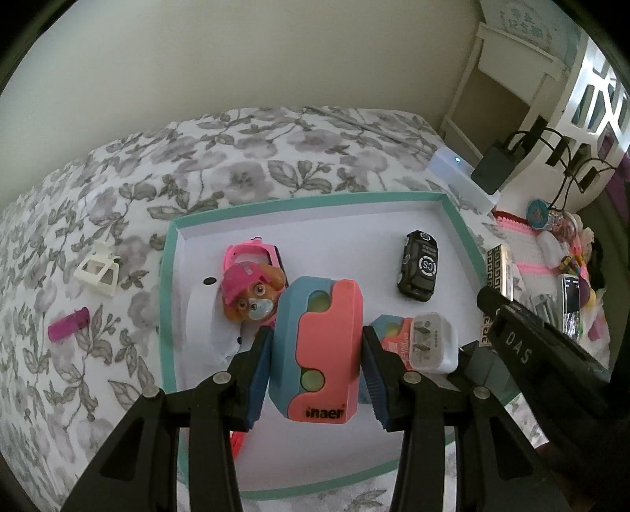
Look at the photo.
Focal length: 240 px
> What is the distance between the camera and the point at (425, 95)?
~38.7cm
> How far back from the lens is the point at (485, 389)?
~6.2cm
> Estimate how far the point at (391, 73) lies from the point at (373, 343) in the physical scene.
~51.0cm
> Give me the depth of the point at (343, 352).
~10.3cm
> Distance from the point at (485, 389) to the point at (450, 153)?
~34.7cm
